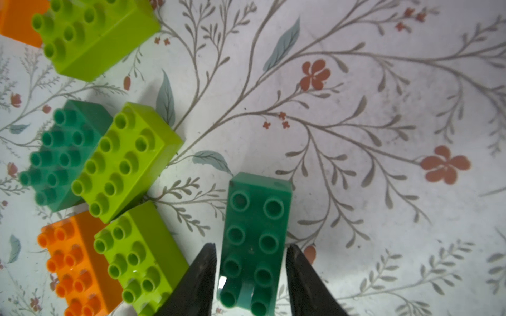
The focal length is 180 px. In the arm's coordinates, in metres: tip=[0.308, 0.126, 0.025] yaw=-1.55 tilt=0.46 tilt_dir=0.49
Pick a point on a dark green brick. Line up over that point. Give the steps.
Dark green brick: pixel (256, 237)
Where the gripper would land: (252, 255)
Gap right in the image ≈ 0.004 m
Gap up in the image ≈ 0.013 m
Image right, in the arm's axes = (cos(yaw), sin(yaw)) = (cos(-1.55), sin(-1.55)) = (0.021, -1.000)
Image up, in the arm's axes = (-sin(yaw), cos(yaw)) = (1.000, 0.021)
Move = gap right × image right + gap up × image up = 0.004 × (0.021, -1.000) + 0.013 × (1.000, 0.021) = (0.013, -0.004) m
Goal = tip + move = (0.308, 0.126) + (0.013, -0.004) = (0.321, 0.122) m
Distance to move = √(0.013² + (-0.004)²) = 0.014 m
Already lined up (within 0.02 m)? 0.014 < 0.02, so yes
